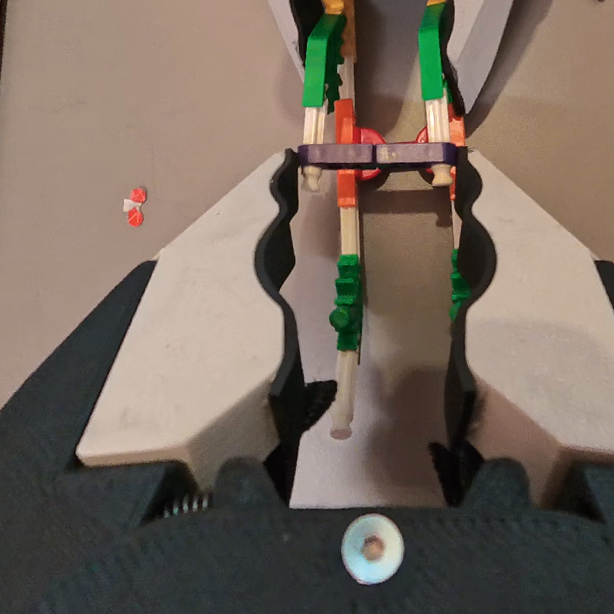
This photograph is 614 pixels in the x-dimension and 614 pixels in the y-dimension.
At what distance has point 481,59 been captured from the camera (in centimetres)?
12.7

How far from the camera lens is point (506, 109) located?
157 mm

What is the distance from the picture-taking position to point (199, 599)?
0.178 ft

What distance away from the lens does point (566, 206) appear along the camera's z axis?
0.16 metres

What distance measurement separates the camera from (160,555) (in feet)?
0.19

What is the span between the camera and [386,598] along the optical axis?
0.05 metres

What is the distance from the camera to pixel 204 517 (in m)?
0.06

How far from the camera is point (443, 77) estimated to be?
0.13 metres
